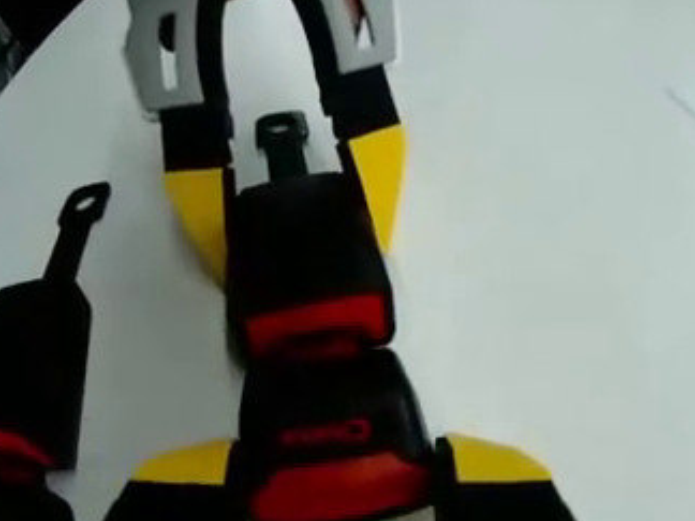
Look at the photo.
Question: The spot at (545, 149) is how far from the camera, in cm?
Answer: Roughly 22 cm.

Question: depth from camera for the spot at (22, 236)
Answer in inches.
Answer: Roughly 8 in.

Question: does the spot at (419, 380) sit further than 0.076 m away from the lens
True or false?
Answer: True.

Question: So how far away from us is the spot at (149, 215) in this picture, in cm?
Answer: Roughly 20 cm.

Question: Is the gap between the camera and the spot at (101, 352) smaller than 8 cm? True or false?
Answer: False.

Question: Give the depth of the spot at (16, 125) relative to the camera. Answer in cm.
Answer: Roughly 29 cm.

